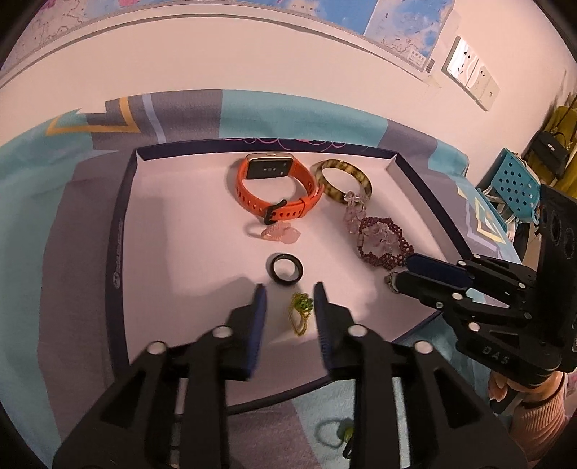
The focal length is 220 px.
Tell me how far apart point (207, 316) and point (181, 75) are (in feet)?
0.804

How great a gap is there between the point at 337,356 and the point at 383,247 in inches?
5.14

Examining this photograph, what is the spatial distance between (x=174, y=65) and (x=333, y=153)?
208 millimetres

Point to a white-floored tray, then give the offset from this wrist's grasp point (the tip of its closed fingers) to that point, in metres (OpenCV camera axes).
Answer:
(119, 252), offset (-0.098, -0.024, -0.031)

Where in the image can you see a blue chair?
(515, 188)

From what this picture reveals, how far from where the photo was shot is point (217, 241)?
0.146 m

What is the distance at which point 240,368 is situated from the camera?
6.3cm

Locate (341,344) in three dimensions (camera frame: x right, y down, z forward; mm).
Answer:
(20, 42, 75)

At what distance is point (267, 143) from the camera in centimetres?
18.9

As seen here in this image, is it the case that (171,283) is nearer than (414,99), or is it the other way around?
(171,283)

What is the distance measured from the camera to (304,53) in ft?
0.660

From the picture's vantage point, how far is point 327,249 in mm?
167

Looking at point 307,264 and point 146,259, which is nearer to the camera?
point 146,259

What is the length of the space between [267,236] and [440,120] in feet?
1.462

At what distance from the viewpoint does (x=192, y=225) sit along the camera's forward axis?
14.7 centimetres

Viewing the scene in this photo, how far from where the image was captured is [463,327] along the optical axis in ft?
0.288

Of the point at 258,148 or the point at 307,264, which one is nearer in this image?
the point at 307,264

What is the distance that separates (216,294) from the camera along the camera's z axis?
0.125 m

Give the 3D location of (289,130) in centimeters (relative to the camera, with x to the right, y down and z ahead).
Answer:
(0.0, -13.2, 26.2)
